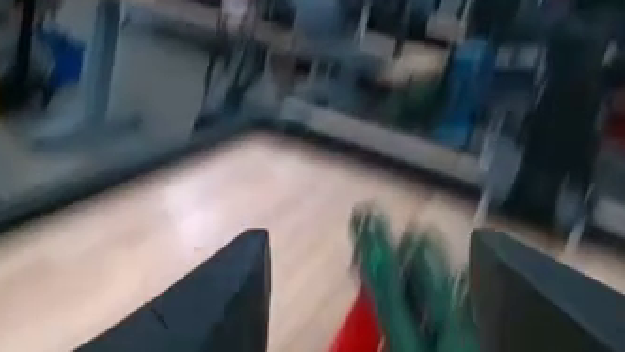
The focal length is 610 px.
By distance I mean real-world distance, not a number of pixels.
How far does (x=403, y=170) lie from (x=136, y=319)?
721 mm

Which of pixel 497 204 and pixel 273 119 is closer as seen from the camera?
pixel 497 204

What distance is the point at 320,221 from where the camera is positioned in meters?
0.61

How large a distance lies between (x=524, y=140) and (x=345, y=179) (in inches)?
8.49

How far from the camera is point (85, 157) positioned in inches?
109.57

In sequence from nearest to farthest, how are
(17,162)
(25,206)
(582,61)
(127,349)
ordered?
(127,349), (25,206), (582,61), (17,162)

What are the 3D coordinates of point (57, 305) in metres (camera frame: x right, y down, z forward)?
(-0.163, 0.083, 0.394)

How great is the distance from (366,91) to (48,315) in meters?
2.27

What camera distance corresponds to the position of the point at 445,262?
0.36m

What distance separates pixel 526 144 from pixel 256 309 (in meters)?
0.67

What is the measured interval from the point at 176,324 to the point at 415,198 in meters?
0.67

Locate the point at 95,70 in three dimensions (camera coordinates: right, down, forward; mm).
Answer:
(-1074, -523, 3007)

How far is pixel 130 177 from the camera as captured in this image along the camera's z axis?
58.7cm

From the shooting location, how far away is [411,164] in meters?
0.80

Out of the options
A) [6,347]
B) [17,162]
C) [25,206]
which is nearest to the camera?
[6,347]

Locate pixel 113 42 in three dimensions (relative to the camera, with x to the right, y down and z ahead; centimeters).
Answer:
(-97.9, -66.0, 299.4)

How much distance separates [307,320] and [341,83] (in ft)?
6.75

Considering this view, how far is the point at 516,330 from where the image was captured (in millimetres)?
87

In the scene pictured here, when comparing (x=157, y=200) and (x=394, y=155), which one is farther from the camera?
(x=394, y=155)

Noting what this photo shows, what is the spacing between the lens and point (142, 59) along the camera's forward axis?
4.20 metres

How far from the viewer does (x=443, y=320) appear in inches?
13.00

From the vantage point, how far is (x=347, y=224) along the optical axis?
611 millimetres

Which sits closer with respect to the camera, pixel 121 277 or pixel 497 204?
pixel 121 277
